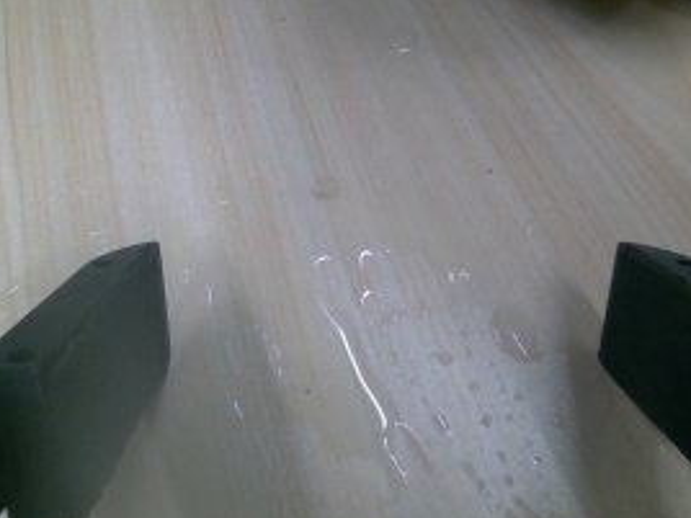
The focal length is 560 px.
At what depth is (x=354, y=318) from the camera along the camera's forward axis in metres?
0.10

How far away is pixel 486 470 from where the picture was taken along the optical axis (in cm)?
9.3

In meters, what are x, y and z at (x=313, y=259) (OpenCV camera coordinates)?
(-0.006, 0.000, 0.111)

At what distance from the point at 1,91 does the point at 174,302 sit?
7.4cm

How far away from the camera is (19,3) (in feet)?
0.48

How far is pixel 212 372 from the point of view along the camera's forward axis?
10.0cm

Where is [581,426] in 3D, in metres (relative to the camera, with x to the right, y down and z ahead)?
(0.040, 0.029, 0.097)

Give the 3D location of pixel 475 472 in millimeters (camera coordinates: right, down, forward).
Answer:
(21, 35, 93)

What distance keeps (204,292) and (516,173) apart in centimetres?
7.0

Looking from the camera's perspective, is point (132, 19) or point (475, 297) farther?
point (132, 19)

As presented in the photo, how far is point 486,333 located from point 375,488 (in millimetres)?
34

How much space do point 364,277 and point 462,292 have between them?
19 millimetres

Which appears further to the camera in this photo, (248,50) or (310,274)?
(248,50)

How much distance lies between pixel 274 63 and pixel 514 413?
96 mm

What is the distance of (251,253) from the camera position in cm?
11.1

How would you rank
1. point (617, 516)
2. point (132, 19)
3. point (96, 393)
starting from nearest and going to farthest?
1. point (96, 393)
2. point (617, 516)
3. point (132, 19)

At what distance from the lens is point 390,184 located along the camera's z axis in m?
0.12

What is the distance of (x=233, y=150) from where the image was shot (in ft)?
0.41

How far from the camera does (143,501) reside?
90 mm

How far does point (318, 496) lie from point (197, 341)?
35mm

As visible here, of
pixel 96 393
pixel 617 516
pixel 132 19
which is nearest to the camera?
pixel 96 393

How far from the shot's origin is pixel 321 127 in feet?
0.42
